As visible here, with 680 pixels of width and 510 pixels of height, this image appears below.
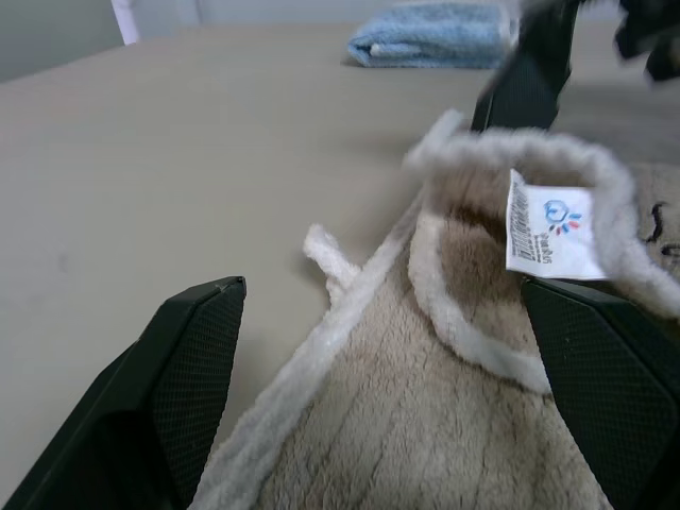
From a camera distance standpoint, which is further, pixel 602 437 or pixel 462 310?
pixel 462 310

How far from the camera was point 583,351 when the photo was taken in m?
0.077

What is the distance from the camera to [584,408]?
0.251 ft

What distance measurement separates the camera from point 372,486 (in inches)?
4.15

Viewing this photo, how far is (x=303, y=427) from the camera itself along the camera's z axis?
4.68 inches

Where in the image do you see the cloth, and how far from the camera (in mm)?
(425, 415), 119 mm

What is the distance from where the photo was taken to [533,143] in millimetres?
123

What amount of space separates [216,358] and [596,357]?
0.071m

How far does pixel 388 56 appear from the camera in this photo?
1.461 feet

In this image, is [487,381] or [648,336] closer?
[648,336]

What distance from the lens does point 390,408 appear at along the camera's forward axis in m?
0.122

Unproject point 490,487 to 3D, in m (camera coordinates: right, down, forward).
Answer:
(0.036, 0.056, 0.102)

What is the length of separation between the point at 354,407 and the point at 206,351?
2.34 inches

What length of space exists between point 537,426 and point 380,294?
0.219 ft

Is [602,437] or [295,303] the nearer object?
[602,437]

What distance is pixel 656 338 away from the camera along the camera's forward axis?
67 millimetres

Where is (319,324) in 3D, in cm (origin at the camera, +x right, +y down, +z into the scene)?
(-0.8, 2.4, 15.1)

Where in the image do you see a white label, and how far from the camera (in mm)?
[544,225], 117 mm

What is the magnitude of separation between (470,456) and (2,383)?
160 mm
